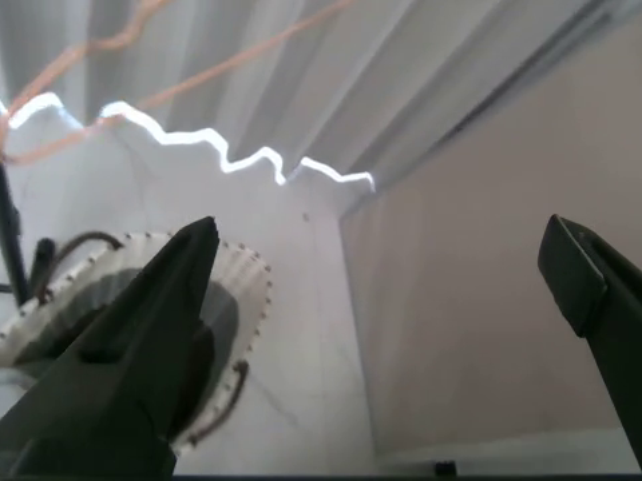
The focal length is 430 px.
Can you tell me whether the point at (16, 82) or the point at (631, 169) is closer to the camera?
[1] the point at (631, 169)
[2] the point at (16, 82)
Answer:
1
Can you tell me whether the point at (503, 250) or the point at (228, 214) is closer to the camera?
[1] the point at (503, 250)
[2] the point at (228, 214)
Answer:
1
Estimate the camera's range to the point at (423, 46).
[1] 1.072m
[2] 0.639m
Answer:
1
Please determine how far apart the point at (503, 250) and the point at (631, 169) are.
[1] 0.610m
[2] 0.318m
Answer:
2
Can you tell how far the point at (468, 361) is from the camera?
[1] 0.290m
[2] 1.048m
[3] 0.551m
[4] 1.992m
Answer:
2
Tell me how far into the scene the point at (63, 84) sits, measured from the camera.
[1] 1.150m
[2] 0.687m
Answer:
1
